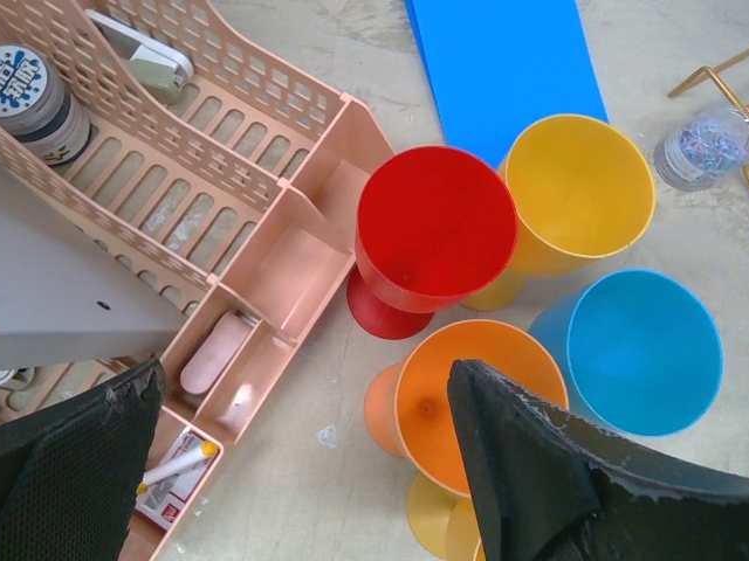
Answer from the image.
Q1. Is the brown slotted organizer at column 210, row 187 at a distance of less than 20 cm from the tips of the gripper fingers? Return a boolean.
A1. False

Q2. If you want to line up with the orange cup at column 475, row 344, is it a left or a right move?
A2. Right.

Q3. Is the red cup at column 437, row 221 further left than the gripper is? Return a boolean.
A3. False

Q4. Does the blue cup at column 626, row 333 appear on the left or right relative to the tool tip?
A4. Right.

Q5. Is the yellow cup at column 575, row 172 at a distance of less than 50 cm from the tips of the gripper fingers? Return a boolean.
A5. True

